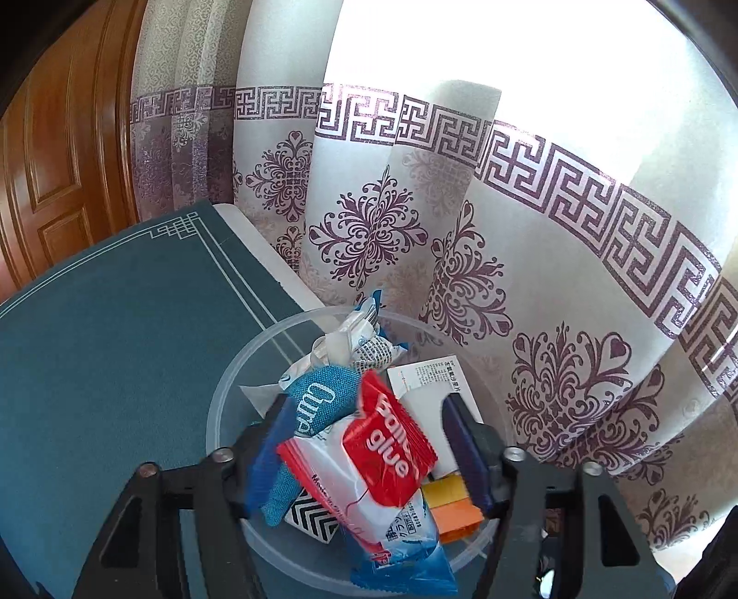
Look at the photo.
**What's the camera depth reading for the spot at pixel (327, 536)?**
~12.7 cm

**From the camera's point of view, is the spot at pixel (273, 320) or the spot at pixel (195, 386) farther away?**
the spot at pixel (273, 320)

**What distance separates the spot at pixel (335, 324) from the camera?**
~24.3 cm

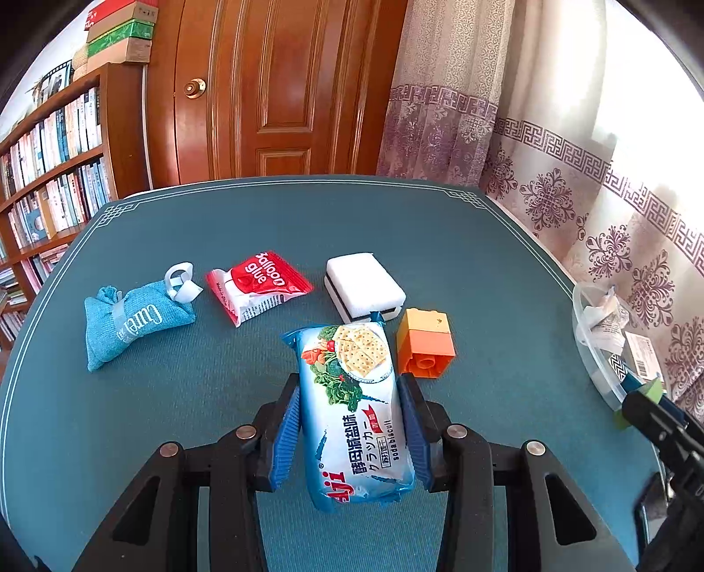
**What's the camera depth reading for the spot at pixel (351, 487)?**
~8.5 cm

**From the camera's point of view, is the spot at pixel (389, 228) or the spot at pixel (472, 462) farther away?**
the spot at pixel (389, 228)

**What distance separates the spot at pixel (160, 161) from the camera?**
~66.4 cm

